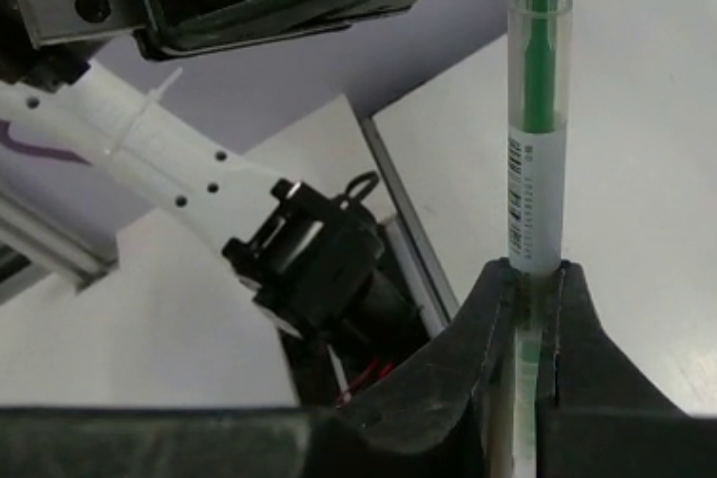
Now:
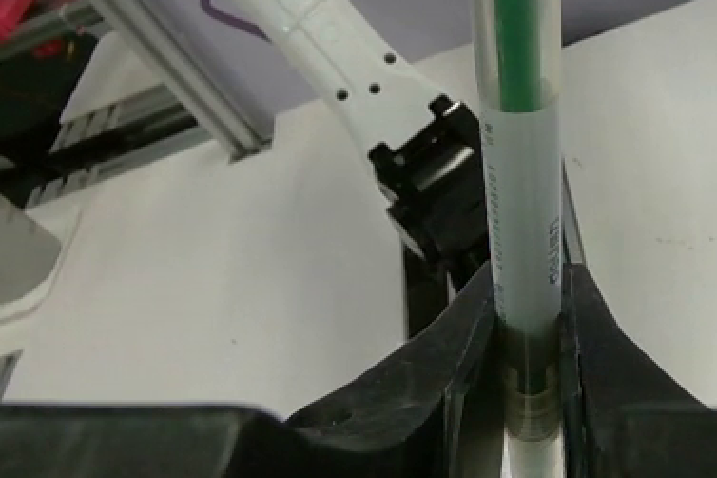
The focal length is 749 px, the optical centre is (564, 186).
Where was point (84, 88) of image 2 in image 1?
out of view
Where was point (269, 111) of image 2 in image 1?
[108, 232]
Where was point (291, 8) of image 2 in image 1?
[108, 129]
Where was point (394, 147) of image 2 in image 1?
[246, 239]
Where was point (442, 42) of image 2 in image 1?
[266, 130]
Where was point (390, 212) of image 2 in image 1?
[257, 301]
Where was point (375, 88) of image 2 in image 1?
[213, 187]
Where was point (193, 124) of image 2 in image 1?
[24, 264]
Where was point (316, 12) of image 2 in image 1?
[135, 127]
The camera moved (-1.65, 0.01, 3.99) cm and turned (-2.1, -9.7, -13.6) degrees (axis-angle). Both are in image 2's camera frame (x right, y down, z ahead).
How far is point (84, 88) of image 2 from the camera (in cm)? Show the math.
Match in image 1: out of view, so can't triangulate
Depth: about 96.9 cm
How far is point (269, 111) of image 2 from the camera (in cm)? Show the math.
Match in image 1: (108, 232)
Lens distortion: small
With the camera's turn undone = (108, 232) rotated by (2.1, 9.7, 13.6) degrees = (271, 117)
Parallax in y = 117 - 111 = 6 px, too small to triangulate
Depth: about 76.8 cm
